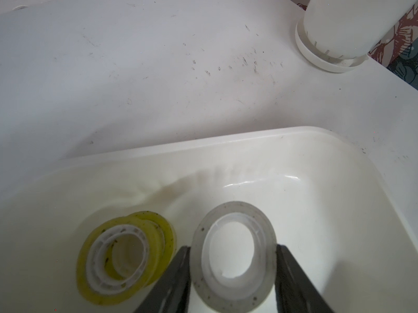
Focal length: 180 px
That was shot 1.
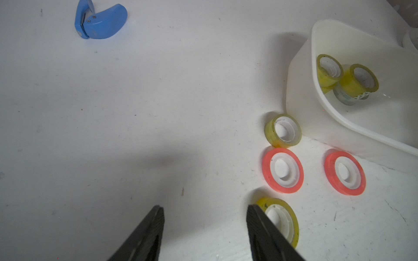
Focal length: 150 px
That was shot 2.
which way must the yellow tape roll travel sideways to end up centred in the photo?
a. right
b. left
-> b
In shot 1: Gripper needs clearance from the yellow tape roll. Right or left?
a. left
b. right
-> b
